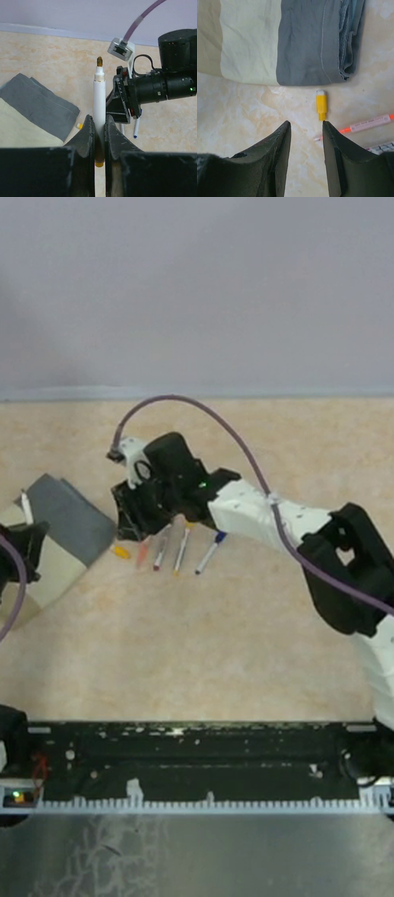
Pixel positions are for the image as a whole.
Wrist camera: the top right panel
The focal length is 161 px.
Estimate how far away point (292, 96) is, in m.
0.242
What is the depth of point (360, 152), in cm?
7.2
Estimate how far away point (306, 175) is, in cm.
23.4
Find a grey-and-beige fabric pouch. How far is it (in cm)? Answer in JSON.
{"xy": [283, 41], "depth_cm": 22.0}
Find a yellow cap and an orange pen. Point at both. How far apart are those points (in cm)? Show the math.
Yellow cap: pixel (321, 105), depth: about 21.5 cm
Orange pen: pixel (373, 121), depth: about 19.7 cm
Gap in the image plane: about 6.6 cm
Depth gap = 21.5 - 19.7 = 1.8 cm
Total distance = sqrt(gap in the image plane^2 + depth gap^2) = sqrt(6.6^2 + 1.8^2) = 6.8 cm
